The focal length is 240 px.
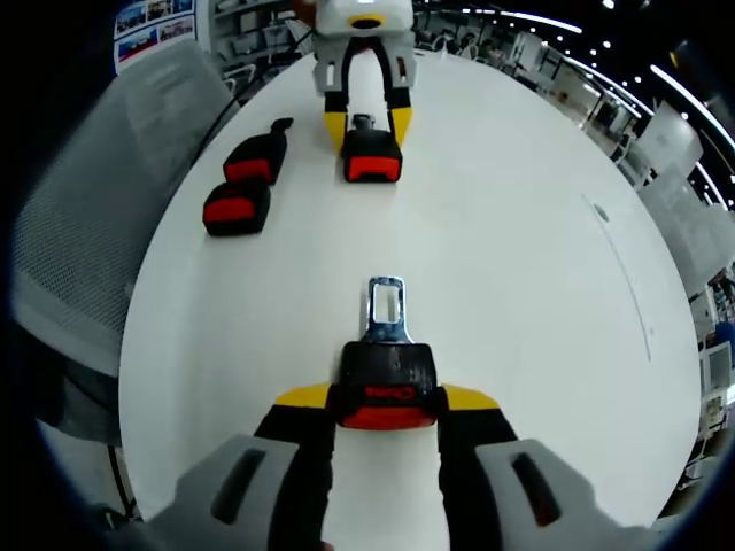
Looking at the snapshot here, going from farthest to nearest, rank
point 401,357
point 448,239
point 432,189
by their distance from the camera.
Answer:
point 432,189, point 448,239, point 401,357

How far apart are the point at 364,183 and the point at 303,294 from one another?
0.118m

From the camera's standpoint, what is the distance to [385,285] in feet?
0.519

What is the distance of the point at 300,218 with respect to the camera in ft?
0.599

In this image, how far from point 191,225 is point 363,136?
0.182 m

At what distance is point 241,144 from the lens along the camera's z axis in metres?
0.186

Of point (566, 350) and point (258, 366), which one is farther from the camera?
point (566, 350)

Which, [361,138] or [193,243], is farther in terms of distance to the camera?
[361,138]

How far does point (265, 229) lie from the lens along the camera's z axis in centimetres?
17.5

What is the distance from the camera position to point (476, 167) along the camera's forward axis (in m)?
0.248

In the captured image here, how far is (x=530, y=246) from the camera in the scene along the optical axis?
0.198 m

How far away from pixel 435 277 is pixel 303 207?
119 mm

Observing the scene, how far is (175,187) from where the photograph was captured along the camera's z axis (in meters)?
0.213

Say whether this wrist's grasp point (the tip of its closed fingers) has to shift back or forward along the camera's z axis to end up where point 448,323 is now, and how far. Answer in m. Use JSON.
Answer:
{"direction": "forward", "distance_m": 0.028}

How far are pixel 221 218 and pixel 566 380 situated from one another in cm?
29.7

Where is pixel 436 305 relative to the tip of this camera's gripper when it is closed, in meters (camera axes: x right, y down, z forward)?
(0.037, -0.045, 0.034)

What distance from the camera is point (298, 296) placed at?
152mm

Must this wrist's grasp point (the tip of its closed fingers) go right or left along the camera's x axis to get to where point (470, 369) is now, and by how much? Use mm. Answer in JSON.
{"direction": "right", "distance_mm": 57}

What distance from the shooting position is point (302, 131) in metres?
0.250

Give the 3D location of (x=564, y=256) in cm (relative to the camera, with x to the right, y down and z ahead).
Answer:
(20.0, -2.6, 19.9)

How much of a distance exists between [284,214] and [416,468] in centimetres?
20.5

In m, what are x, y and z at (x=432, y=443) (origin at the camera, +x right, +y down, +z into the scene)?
(0.034, 0.095, 0.117)

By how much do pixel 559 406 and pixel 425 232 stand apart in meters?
0.181

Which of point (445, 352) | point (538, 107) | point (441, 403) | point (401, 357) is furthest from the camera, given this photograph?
point (538, 107)

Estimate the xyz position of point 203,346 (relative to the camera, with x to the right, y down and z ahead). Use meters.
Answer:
(-0.113, 0.043, 0.128)

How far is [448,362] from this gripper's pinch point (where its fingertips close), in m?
0.046

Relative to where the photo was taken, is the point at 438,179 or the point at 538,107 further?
the point at 538,107
